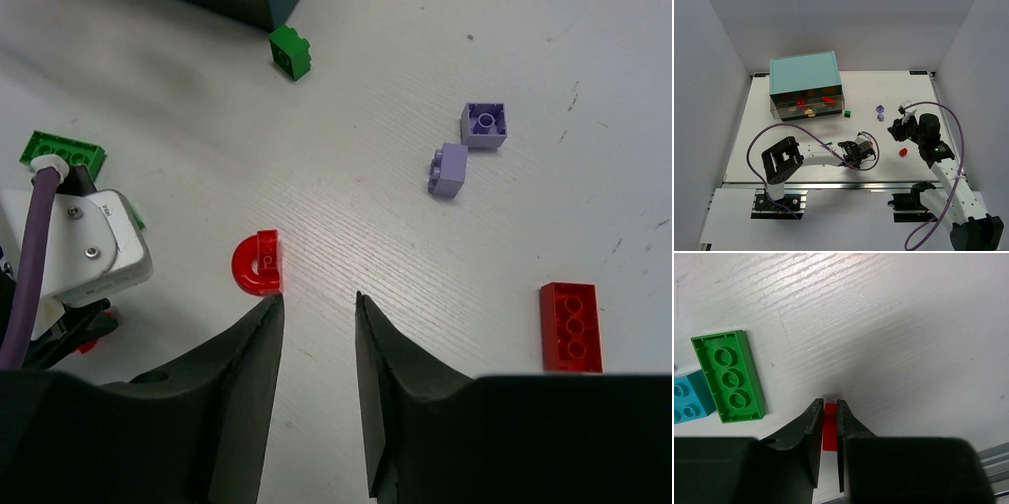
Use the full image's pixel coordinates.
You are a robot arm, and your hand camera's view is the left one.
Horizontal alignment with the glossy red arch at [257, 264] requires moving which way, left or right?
left
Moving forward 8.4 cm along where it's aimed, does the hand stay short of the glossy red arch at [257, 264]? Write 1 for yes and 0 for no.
1
